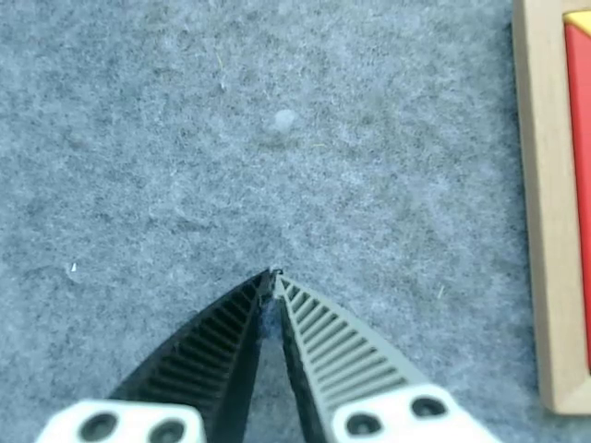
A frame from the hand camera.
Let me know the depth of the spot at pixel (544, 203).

About 11.5 cm

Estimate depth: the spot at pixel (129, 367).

About 13.9 cm

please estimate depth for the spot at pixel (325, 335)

About 9.7 cm

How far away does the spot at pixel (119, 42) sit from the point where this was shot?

About 14.5 cm

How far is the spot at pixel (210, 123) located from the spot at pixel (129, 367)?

About 8.6 cm

